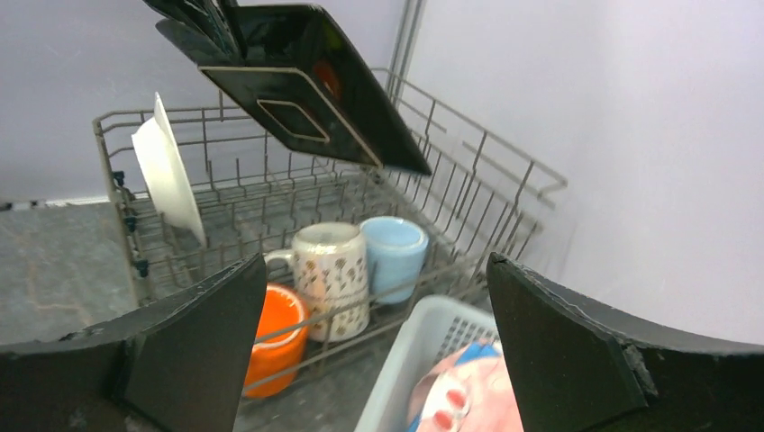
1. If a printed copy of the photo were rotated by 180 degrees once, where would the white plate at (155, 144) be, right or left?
right
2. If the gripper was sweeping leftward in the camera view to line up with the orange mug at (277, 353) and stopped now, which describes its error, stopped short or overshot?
stopped short
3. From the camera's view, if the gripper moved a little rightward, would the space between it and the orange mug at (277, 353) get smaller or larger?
larger
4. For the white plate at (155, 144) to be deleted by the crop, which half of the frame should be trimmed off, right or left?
left
